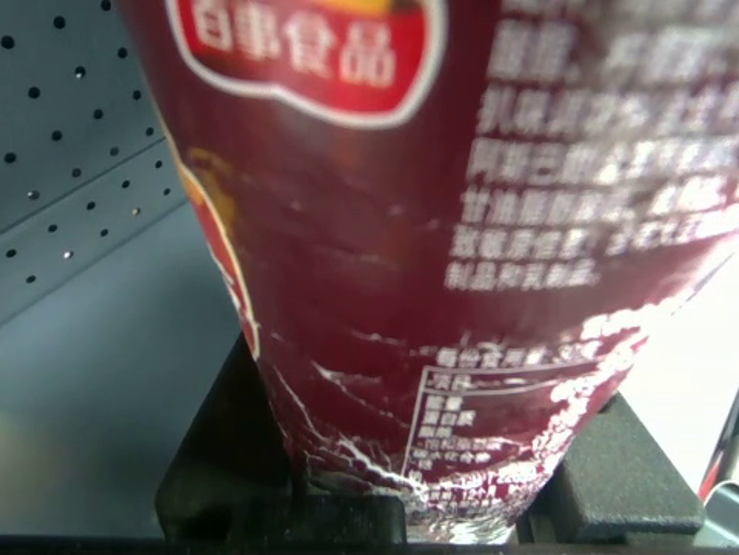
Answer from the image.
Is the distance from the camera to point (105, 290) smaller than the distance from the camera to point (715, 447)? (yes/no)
yes

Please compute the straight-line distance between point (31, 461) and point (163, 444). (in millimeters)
60

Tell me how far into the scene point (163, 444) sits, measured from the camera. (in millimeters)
245

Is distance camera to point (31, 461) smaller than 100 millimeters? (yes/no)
no

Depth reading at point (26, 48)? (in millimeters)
224

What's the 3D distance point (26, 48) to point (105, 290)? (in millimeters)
132

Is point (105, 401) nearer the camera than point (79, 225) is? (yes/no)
yes

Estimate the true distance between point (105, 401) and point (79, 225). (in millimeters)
110

